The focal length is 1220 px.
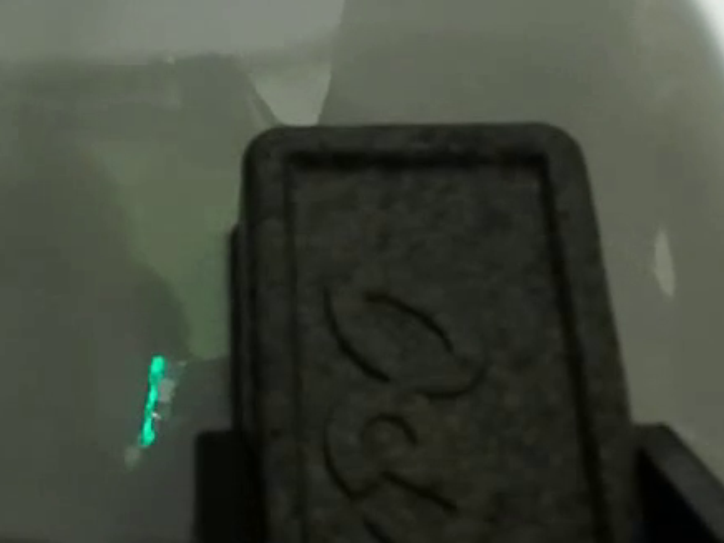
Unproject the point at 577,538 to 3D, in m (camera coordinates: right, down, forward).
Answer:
(0.026, 0.033, 0.150)

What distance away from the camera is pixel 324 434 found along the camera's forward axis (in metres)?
0.154

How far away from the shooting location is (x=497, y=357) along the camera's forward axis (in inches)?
6.42

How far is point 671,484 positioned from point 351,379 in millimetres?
41

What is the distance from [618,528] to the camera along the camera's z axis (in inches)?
5.92

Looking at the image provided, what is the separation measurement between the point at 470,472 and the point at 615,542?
1.9 centimetres

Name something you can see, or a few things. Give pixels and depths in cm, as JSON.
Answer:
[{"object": "dark duster", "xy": [432, 329], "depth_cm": 16.5}]

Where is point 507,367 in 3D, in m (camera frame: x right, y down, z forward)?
(0.019, 0.013, 0.163)

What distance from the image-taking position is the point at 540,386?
0.531 ft

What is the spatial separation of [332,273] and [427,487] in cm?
3.3

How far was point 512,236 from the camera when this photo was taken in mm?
174

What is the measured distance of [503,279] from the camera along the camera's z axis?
17.0 centimetres

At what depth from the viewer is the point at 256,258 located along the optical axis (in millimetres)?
166

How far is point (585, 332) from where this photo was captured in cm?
16.5
